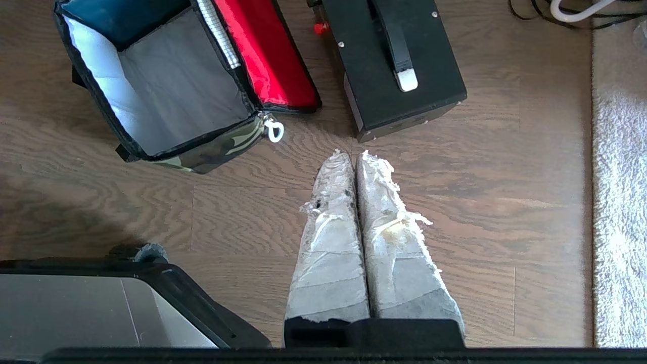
Q: How far does the spot at pixel column 630, row 249 sit from the case at column 405, row 101?
a) 7 cm
b) 53 cm
c) 27 cm
d) 14 cm
A: b) 53 cm
Q: am i right that the case at column 405, row 101 is further from camera than the spot at pixel column 467, row 101
a) No
b) Yes
A: a) No
Q: Roughly how far is the spot at pixel column 150, row 305 from the spot at pixel column 256, row 50 in the actual scene?
a) 39 cm
b) 77 cm
A: a) 39 cm
Q: Which object, the spot at pixel column 256, row 50 or the spot at pixel column 477, row 121, has more distance to the camera?
a) the spot at pixel column 256, row 50
b) the spot at pixel column 477, row 121
A: b) the spot at pixel column 477, row 121
Q: The spot at pixel column 139, row 222 is how far from the camera?
a) 62 cm
b) 36 cm
A: a) 62 cm
Q: Is the spot at pixel column 630, row 249 more distant from the camera than 45 cm?
a) Yes
b) No
A: a) Yes
Q: Looking at this photo, what's the depth of the spot at pixel column 535, row 156?
a) 61 cm
b) 122 cm
A: a) 61 cm
